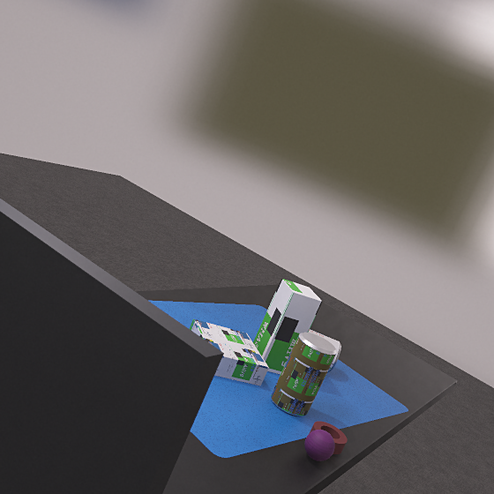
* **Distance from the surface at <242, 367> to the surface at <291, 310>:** 0.141 metres
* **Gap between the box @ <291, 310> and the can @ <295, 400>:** 0.080 metres
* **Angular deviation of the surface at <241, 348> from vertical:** 90 deg
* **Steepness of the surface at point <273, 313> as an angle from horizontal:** 90 deg
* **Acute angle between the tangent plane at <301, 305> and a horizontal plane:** 90 deg
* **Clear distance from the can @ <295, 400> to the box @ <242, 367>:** 0.026 metres
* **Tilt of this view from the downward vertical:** 78 deg
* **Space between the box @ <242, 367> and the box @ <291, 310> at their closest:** 0.020 metres
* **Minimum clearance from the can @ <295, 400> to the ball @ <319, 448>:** 0.082 metres
